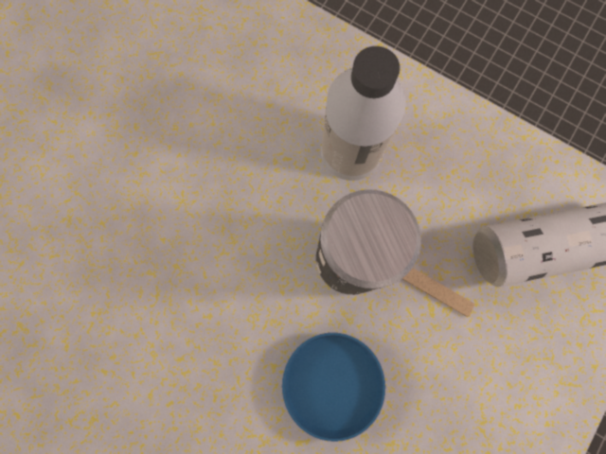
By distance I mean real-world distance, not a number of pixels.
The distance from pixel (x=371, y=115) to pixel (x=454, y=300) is 19 cm.
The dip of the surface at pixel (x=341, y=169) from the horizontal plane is 90°.
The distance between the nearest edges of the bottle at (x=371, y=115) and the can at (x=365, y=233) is 4 cm.
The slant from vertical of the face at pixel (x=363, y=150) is 0°.
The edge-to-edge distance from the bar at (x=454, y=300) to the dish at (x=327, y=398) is 7 cm.
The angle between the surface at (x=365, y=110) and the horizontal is 61°.
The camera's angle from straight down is 11°.
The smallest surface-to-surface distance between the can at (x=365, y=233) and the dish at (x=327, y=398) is 3 cm.
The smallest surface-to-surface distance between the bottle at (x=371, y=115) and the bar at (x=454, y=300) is 9 cm.
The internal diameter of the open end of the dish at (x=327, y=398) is 8 cm.
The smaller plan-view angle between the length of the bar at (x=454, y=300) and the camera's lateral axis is 31°.
